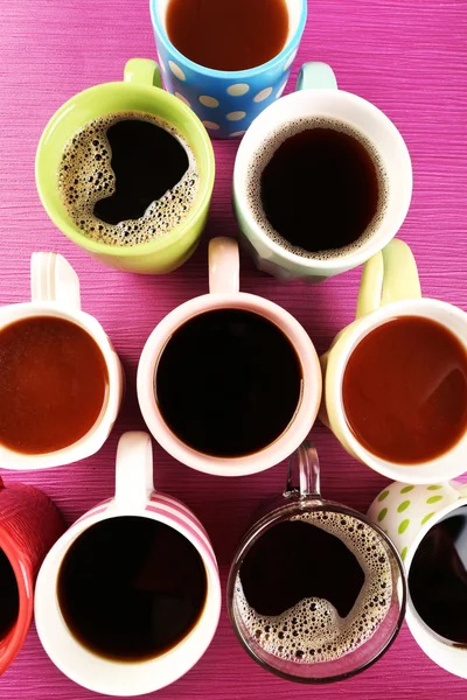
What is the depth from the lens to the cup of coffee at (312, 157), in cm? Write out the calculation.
Opposite edges: (321, 62), (321, 280)
Real span across the view ≈ 11.4 cm
Span in pixels = 280 - 62 = 218 px
Focal length ≈ 770 px
Depth = focal length * real span / span in pixels = 770 * 11.4 / 218 = 40.3 cm
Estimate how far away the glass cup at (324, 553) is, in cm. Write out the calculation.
Opposite edges: (254, 521), (373, 663)
Real span across the view ≈ 9.0 cm
Span in pixels = sqrt((373 - 254)^2 + (663 - 521)^2) = 185 px
Depth = focal length * real span / span in pixels = 770 * 9.0 / 185 = 37.5 cm
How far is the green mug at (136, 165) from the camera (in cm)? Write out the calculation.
Opposite edges: (137, 58), (139, 273)
Real span across the view ≈ 10.5 cm
Span in pixels = sqrt((139 - 137)^2 + (273 - 58)^2) = 215 px
Depth = focal length * real span / span in pixels = 770 * 10.5 / 215 = 37.6 cm
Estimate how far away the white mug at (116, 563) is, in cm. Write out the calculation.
Opposite edges: (131, 431), (131, 696)
Real span across the view ≈ 13.2 cm
Span in pixels = 696 - 431 = 265 px
Depth = focal length * real span / span in pixels = 770 * 13.2 / 265 = 38.4 cm
